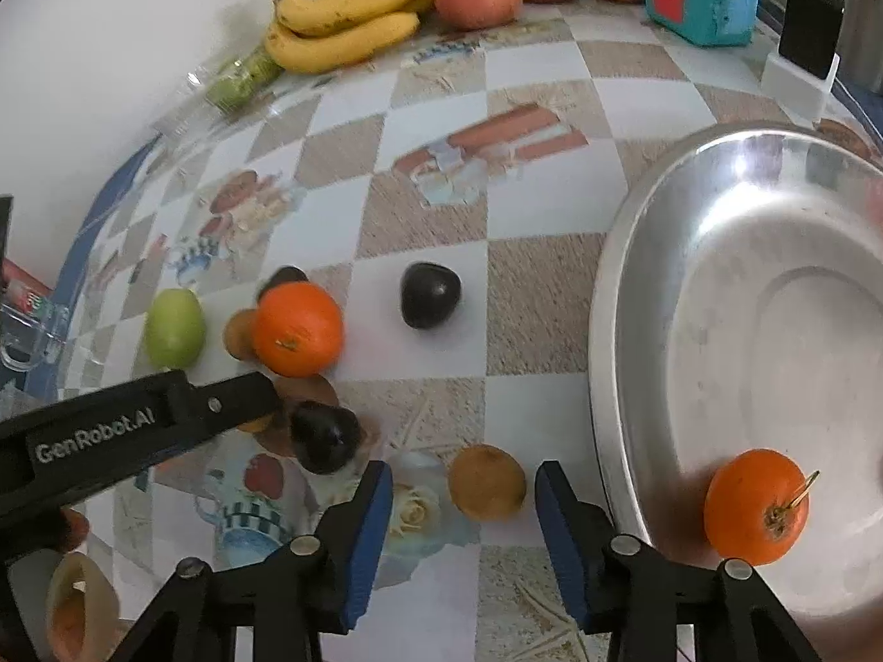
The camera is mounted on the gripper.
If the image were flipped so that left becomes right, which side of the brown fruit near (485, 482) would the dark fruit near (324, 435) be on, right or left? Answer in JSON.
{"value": "right"}
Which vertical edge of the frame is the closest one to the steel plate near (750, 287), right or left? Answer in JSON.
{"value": "right"}
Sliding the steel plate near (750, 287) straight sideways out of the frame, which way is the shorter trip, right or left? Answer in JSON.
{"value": "right"}
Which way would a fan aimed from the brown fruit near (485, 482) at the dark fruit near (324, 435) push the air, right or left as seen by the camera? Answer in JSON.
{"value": "left"}
